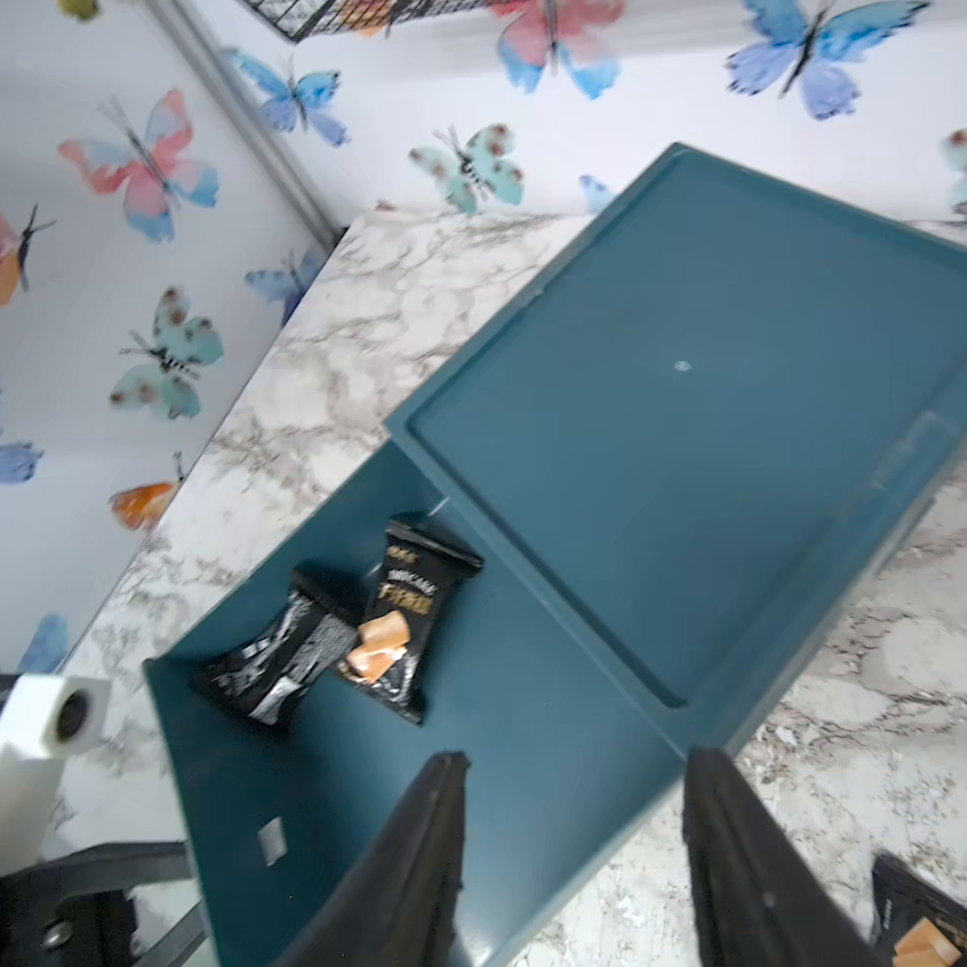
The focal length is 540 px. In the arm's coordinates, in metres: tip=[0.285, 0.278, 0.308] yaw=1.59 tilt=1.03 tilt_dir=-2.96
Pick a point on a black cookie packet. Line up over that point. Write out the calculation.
Black cookie packet: at (909, 901)
Spot straight below the gripper: (635, 809)
Error right in the picture ≈ 0.117 m
Error up in the picture ≈ -0.033 m
Picture right, in the arm's axes = (cos(yaw), sin(yaw)) = (cos(1.59), sin(1.59)) = (-0.019, 1.000)
Picture up, in the arm's axes = (-sin(yaw), cos(yaw)) = (-1.000, -0.019)
Move = error right * picture right + error up * picture up = 0.117 * (-0.019, 1.000) + (-0.033) * (-1.000, -0.019) = (0.031, 0.118) m
Goal = tip + move = (0.285, 0.278) + (0.031, 0.118) = (0.316, 0.396) m
Length of the move = sqrt(0.031^2 + 0.118^2) = 0.122 m
Lined up to begin with (within 0.02 m)? 0.122 >= 0.02, so no
